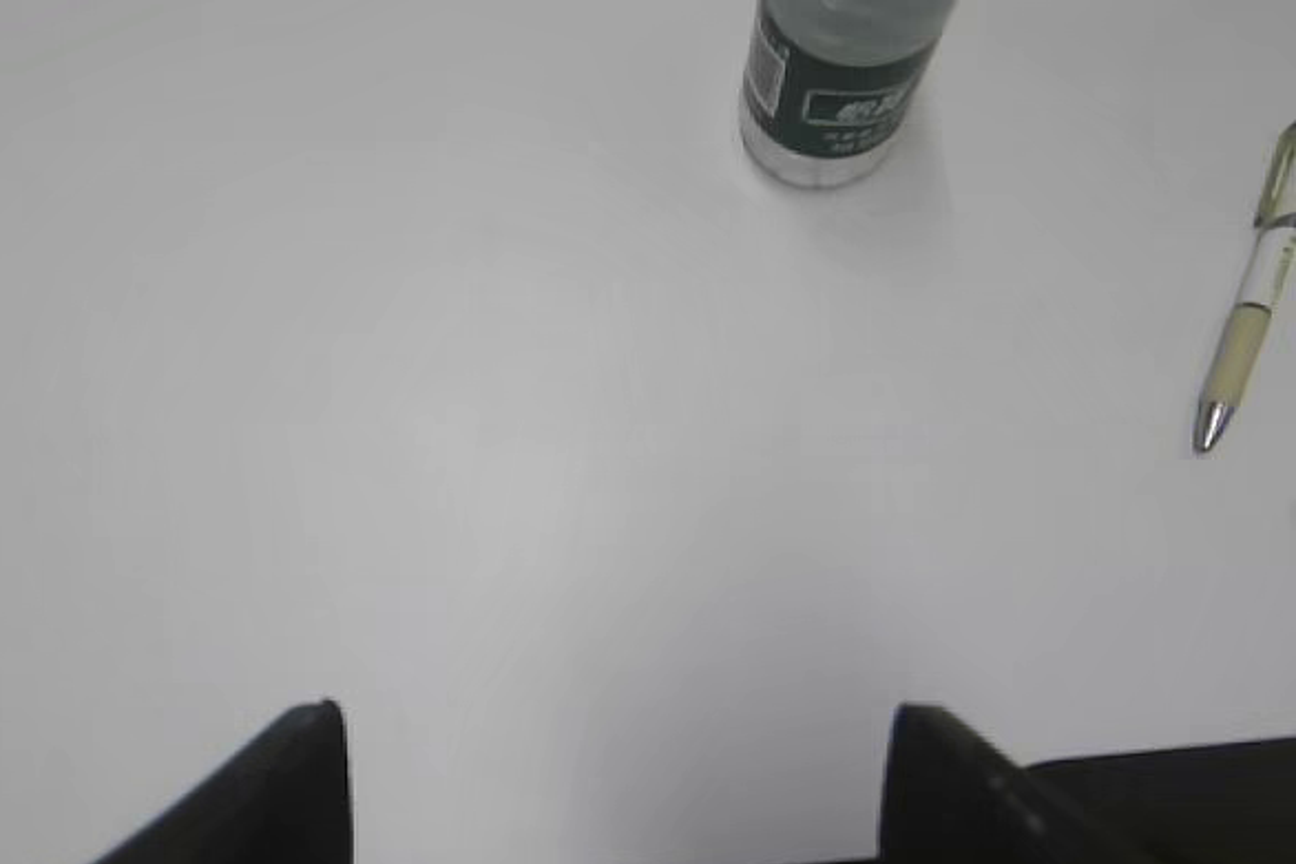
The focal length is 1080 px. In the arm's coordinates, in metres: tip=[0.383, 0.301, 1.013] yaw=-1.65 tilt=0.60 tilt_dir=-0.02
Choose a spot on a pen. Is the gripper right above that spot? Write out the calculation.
Pen: at (1274, 253)
Going straight down, the gripper lands at: (629, 768)
Error right in the image ≈ 0.218 m
Error up in the image ≈ 0.172 m
Image right, in the arm's axes = (cos(yaw), sin(yaw)) = (cos(-1.65), sin(-1.65)) = (-0.079, -0.997)
Image up, in the arm's axes = (-sin(yaw), cos(yaw)) = (0.997, -0.079)
Move = error right * image right + error up * image up = 0.218 * (-0.079, -0.997) + 0.172 * (0.997, -0.079) = (0.154, -0.231) m
New position = tip + move = (0.383, 0.301) + (0.154, -0.231) = (0.537, 0.070) m
Length of the move = sqrt(0.154^2 + (-0.231)^2) = 0.278 m
Lined up (within 0.02 m)? 0.278 >= 0.02, so no
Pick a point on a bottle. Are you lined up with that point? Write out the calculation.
Bottle: at (837, 67)
Going straight down, the gripper lands at: (629, 768)
Error right in the image ≈ 0.063 m
Error up in the image ≈ 0.207 m
Image right, in the arm's axes = (cos(yaw), sin(yaw)) = (cos(-1.65), sin(-1.65)) = (-0.079, -0.997)
Image up, in the arm's axes = (-sin(yaw), cos(yaw)) = (0.997, -0.079)
Move = error right * image right + error up * image up = 0.063 * (-0.079, -0.997) + 0.207 * (0.997, -0.079) = (0.201, -0.079) m
New position = tip + move = (0.383, 0.301) + (0.201, -0.079) = (0.584, 0.222) m
Length of the move = sqrt(0.201^2 + (-0.079)^2) = 0.216 m
Lined up (within 0.02 m)? 0.216 >= 0.02, so no
